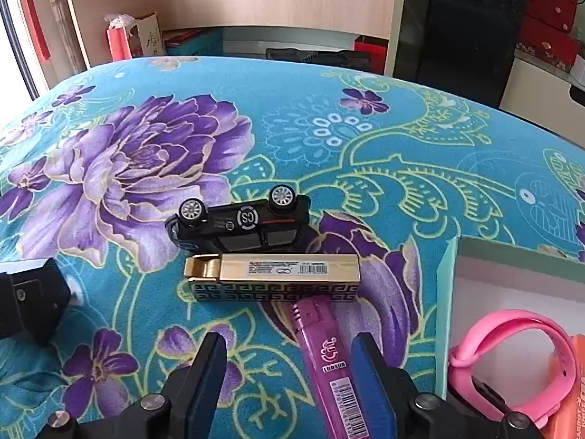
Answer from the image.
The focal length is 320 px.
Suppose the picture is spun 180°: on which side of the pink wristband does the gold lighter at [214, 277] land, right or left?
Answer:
right
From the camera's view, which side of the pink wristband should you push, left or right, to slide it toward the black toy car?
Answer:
right
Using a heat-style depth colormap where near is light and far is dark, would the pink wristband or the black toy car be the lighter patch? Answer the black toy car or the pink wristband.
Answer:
the pink wristband
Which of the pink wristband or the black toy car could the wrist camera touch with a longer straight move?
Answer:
the black toy car
